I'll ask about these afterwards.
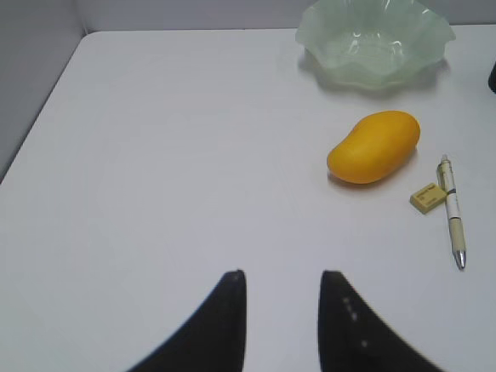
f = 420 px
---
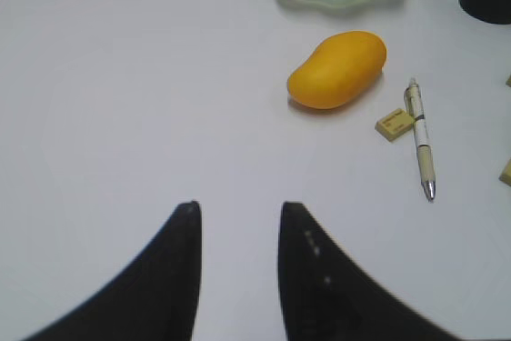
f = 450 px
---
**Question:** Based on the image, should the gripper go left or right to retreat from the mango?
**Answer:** left

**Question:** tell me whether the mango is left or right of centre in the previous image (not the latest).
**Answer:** right

